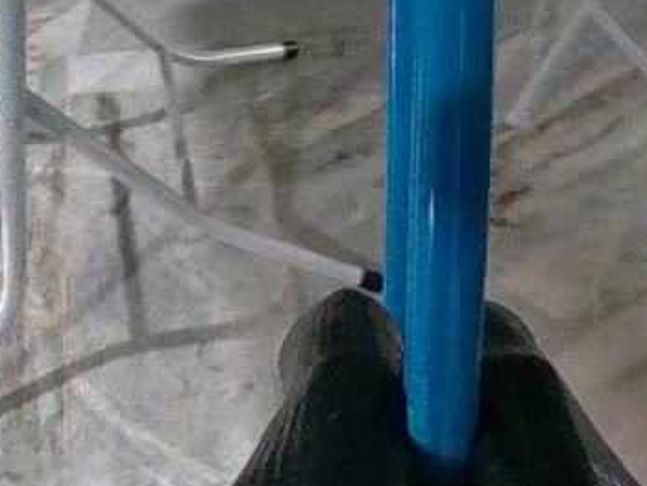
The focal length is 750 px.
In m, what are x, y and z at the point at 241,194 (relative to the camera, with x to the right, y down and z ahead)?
(-0.110, -0.063, 1.024)

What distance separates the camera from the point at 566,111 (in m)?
1.015

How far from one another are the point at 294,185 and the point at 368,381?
37.61 inches

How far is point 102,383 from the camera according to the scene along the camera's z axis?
891 millimetres

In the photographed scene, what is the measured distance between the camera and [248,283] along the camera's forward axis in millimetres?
936

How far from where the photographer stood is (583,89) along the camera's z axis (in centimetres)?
103.2

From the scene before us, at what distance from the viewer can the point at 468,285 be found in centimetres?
6.3

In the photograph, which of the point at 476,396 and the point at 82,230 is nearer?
the point at 476,396

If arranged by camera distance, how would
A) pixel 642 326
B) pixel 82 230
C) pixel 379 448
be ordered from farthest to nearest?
1. pixel 82 230
2. pixel 642 326
3. pixel 379 448

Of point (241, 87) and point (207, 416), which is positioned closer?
point (207, 416)

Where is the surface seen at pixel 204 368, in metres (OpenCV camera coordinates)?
(-0.140, 0.149, 0.879)

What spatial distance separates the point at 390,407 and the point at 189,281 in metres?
0.907

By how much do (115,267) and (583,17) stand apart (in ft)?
2.177

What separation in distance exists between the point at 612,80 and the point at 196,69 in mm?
618

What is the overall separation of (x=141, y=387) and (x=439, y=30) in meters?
0.867

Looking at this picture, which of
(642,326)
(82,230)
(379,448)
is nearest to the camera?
(379,448)

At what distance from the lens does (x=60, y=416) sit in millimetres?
875

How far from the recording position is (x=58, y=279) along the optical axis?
0.994m

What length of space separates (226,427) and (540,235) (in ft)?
1.438

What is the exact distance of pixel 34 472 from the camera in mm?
840

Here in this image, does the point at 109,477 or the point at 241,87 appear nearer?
the point at 109,477

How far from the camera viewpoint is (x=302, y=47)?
1.183 m

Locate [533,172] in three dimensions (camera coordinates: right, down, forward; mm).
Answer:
(271, -89, 964)
